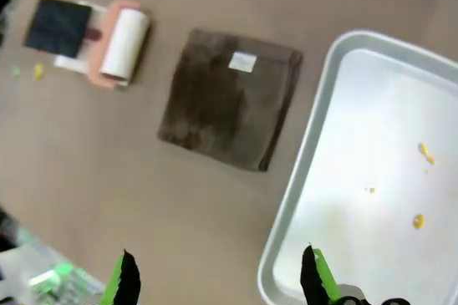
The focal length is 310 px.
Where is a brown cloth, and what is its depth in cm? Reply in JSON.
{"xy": [225, 114], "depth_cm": 39.2}
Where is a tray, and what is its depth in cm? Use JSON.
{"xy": [389, 98], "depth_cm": 32.1}
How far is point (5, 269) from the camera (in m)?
0.58
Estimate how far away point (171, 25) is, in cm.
43.4
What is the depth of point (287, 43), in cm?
37.0
